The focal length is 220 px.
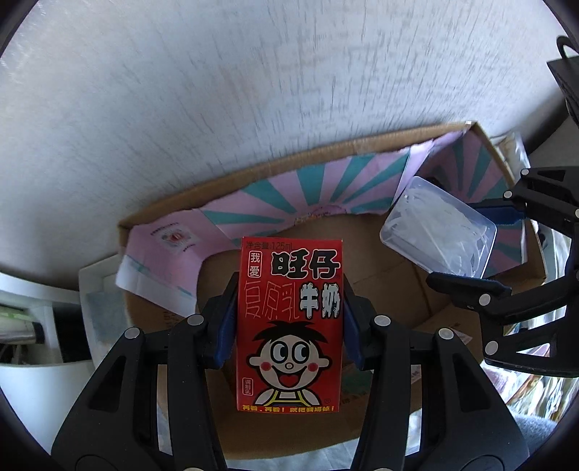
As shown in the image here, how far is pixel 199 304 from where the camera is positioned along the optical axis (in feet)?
0.630

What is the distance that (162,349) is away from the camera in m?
0.063

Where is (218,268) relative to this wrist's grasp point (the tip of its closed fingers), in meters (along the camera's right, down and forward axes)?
(-0.066, -0.002, 0.072)

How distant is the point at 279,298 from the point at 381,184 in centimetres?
12.4

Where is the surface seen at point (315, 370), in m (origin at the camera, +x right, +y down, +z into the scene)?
(0.012, 0.058, 0.082)

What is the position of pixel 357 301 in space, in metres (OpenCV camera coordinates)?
(0.031, 0.030, 0.092)

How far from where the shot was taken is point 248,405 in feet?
0.252

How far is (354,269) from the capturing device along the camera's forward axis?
0.196 metres

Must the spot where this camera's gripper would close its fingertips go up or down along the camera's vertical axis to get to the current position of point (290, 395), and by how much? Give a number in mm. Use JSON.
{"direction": "down", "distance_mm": 34}

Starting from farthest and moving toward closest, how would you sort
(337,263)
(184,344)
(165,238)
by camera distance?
(165,238) > (337,263) > (184,344)

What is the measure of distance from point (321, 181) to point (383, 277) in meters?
0.110

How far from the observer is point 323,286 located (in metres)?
0.097

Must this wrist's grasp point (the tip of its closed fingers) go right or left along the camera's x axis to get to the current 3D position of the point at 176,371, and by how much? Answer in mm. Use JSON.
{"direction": "left", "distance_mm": 33}

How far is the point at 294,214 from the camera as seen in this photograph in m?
0.180

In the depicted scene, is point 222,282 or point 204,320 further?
point 222,282

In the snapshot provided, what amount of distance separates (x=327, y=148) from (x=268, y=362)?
0.387ft

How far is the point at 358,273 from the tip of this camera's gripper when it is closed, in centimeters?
9.1

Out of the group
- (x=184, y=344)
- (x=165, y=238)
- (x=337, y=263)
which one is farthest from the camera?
(x=165, y=238)

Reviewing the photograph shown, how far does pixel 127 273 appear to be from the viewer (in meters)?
0.112

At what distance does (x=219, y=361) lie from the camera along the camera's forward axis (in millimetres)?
65

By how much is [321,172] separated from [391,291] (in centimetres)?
12.9

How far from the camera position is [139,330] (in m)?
0.066

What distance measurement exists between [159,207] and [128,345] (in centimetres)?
9.2

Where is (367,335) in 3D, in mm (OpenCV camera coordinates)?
(29, 37, 71)

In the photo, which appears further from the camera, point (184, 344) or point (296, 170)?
point (296, 170)

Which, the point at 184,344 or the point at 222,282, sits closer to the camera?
the point at 184,344

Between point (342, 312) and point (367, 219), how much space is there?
137 mm
